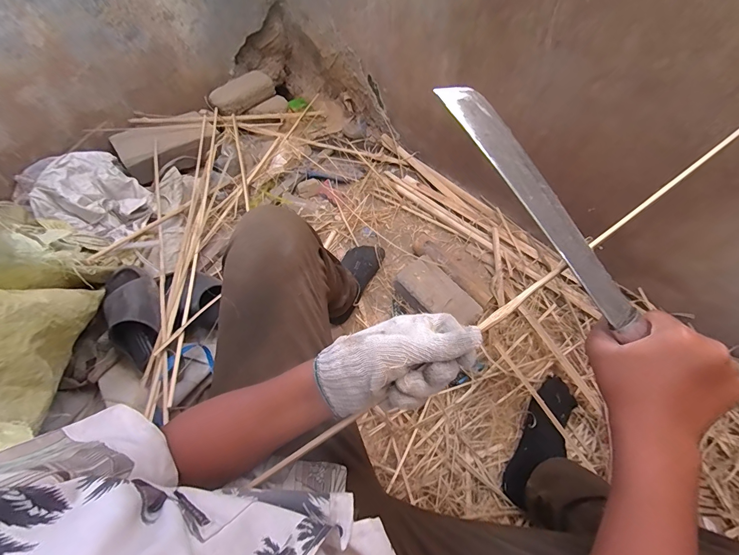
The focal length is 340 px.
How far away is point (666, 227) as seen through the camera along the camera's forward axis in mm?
647

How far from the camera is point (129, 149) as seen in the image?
99.5 centimetres

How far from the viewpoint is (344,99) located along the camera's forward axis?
1.152 metres

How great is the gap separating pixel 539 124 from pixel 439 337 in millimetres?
616

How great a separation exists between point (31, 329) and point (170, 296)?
0.919ft

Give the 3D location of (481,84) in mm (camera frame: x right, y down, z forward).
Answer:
(244, -420, 751)

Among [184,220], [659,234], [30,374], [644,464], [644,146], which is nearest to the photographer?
[644,464]

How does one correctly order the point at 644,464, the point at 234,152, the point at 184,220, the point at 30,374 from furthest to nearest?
the point at 234,152, the point at 184,220, the point at 30,374, the point at 644,464

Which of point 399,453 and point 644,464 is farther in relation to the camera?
point 399,453

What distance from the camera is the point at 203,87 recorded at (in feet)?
3.547

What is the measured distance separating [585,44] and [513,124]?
0.200 meters

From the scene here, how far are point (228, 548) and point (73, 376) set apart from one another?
729 mm

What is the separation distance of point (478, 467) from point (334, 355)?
52.6cm

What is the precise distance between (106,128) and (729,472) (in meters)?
1.606

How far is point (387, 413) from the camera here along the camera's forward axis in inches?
28.36

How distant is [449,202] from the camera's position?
3.246 ft

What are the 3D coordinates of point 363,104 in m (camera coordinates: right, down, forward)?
(-0.020, -0.561, 1.116)

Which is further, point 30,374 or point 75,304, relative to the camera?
point 75,304

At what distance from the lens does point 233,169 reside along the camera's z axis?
104.5 cm

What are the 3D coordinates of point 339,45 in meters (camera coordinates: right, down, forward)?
(-0.088, -0.681, 1.014)

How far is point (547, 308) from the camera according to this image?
80.8 cm

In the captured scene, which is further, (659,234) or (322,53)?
(322,53)

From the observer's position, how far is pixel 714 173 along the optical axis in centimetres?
54.5
